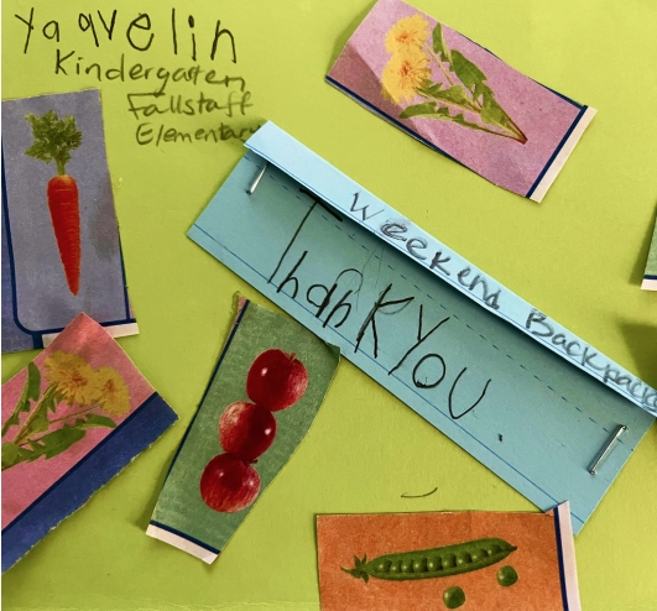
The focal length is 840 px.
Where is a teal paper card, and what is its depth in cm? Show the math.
Location: (426, 324)
Endpoints: (229, 179), (619, 469)
Apparent span = √((619 - 229)² + (469 - 179)²) = 486 px
Physical span ≈ 11.3 cm
Depth = focal length · physical span / apparent span = 840 · 11.3 / 486 = 19.5 cm
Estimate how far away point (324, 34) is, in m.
0.200
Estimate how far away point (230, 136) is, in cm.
20.1
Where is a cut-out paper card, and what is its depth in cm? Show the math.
Location: (243, 428)
Endpoints: (181, 547), (297, 324)
Apparent span = √((297 - 181)² + (547 - 324)²) = 251 px
Physical span ≈ 5.9 cm
Depth = focal length · physical span / apparent span = 840 · 5.9 / 251 = 19.7 cm
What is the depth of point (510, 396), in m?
0.194
